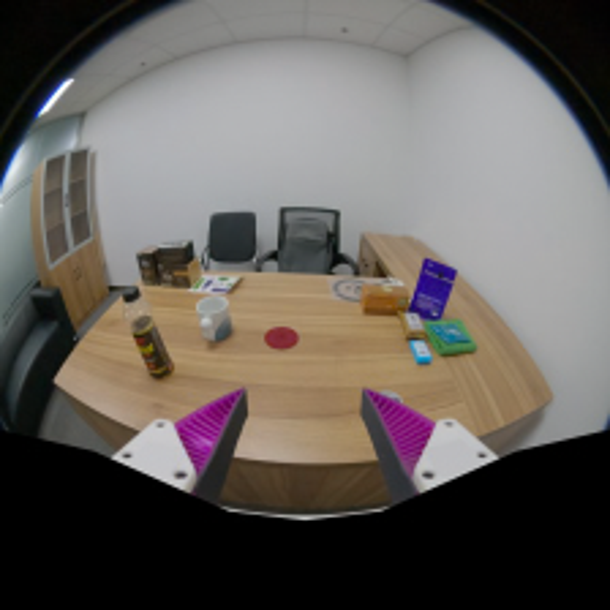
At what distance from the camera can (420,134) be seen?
1355mm

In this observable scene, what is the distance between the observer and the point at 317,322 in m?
0.708

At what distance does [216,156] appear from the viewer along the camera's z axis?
160.3cm

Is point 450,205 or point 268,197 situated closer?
point 450,205

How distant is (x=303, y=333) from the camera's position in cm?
66.1

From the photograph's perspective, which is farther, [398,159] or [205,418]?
[398,159]

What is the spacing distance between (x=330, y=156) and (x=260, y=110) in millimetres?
729

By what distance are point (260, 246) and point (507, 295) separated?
1883mm

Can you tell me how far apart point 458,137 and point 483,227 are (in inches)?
23.86

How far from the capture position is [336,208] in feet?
6.168

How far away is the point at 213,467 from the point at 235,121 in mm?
2151

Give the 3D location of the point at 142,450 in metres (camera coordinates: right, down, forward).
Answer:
(-0.064, 0.057, 0.061)

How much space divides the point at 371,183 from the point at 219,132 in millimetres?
1371

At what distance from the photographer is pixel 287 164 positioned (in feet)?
5.525

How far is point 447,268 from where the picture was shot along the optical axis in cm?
65.5

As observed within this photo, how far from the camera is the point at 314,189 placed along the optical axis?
1.798 meters

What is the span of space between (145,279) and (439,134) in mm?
1922

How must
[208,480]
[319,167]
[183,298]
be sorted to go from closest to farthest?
[208,480] → [183,298] → [319,167]

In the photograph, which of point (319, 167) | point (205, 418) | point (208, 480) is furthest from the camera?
point (319, 167)

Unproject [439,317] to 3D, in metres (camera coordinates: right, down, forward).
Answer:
(0.451, 0.046, 0.716)

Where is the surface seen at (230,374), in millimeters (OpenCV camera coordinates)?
(-177, 164, 517)

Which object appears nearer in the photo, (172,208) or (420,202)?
(420,202)

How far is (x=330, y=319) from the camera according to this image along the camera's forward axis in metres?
0.721
